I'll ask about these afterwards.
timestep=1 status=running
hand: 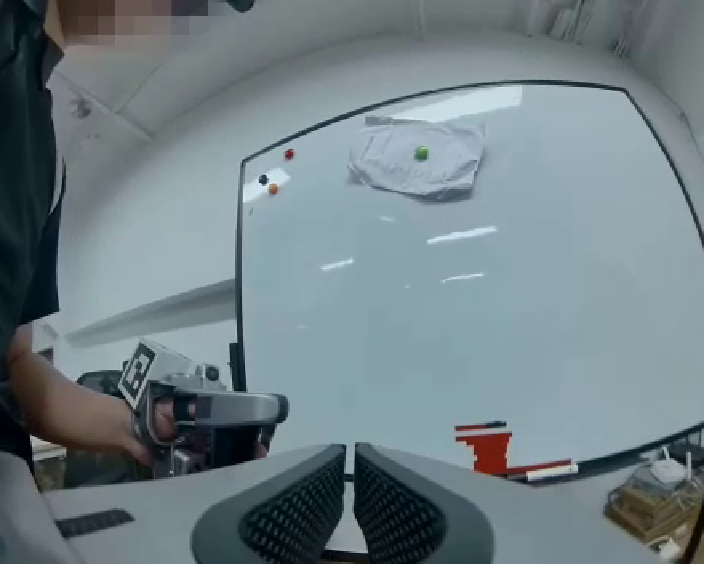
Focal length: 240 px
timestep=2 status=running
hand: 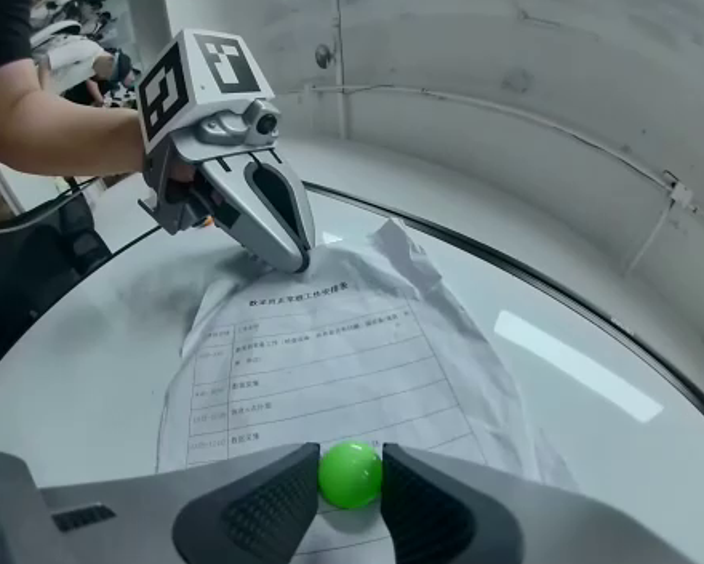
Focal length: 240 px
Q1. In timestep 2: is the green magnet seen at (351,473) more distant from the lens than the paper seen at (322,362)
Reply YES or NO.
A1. NO.

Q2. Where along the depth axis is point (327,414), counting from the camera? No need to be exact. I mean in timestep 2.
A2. That's 4 inches.

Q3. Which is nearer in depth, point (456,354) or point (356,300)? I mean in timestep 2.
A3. I'd say point (456,354).

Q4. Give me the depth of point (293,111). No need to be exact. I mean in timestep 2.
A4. It's about 98 inches away.

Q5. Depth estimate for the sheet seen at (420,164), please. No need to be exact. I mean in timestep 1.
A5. Approximately 21 inches.

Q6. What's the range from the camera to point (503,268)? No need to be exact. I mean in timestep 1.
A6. I'd estimate 16 inches.

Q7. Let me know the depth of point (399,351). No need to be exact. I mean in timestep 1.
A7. Roughly 18 inches.

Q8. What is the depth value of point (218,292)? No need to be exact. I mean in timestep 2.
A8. The depth is 8 inches.

